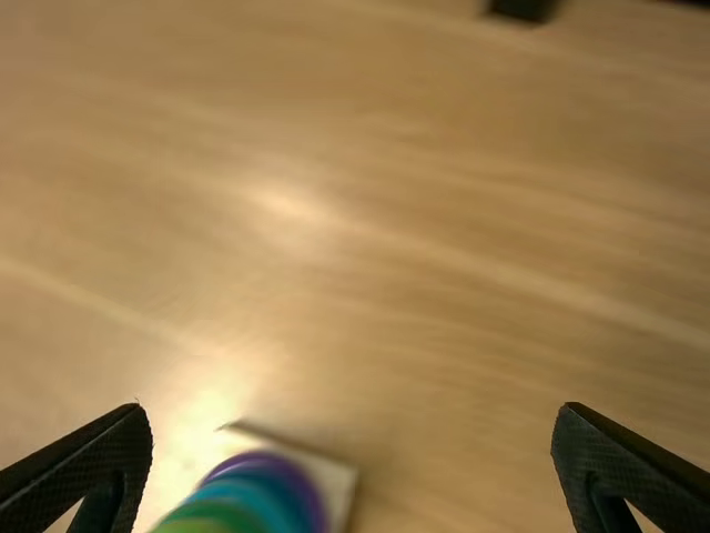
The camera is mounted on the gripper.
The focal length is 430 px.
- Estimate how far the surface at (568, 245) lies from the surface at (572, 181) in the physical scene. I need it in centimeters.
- 4.5 cm
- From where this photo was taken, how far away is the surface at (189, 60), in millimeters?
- 340 mm
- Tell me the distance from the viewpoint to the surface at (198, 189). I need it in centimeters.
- 31.1 cm
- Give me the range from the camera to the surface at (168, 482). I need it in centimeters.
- 26.5 cm
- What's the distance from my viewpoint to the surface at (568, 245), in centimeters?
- 27.5 cm
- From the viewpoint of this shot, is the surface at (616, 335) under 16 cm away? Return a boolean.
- false
